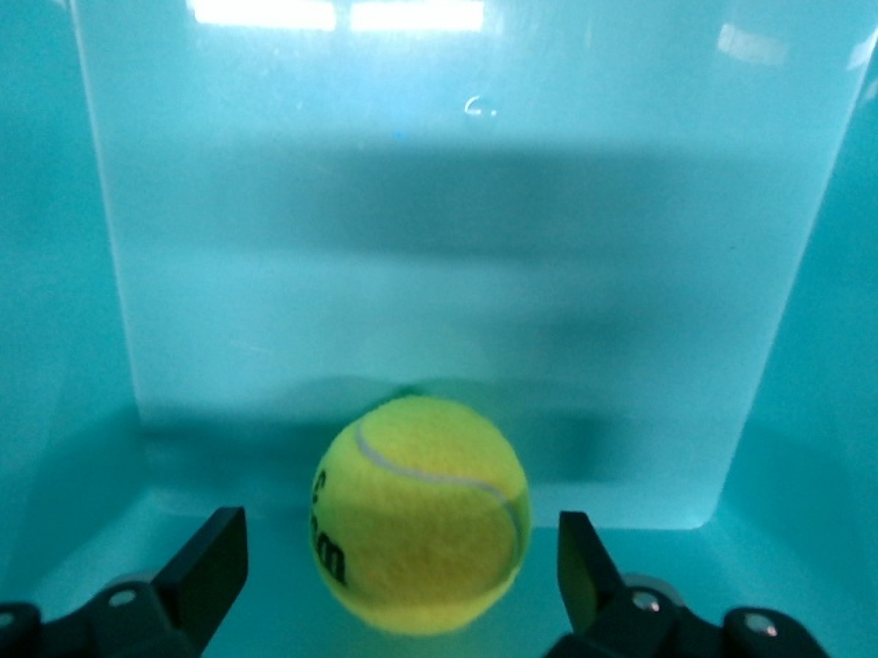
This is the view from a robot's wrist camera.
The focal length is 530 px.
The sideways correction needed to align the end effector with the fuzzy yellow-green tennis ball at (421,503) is 0.005 metres right.
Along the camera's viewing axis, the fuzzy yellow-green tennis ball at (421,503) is 0.142 metres out.
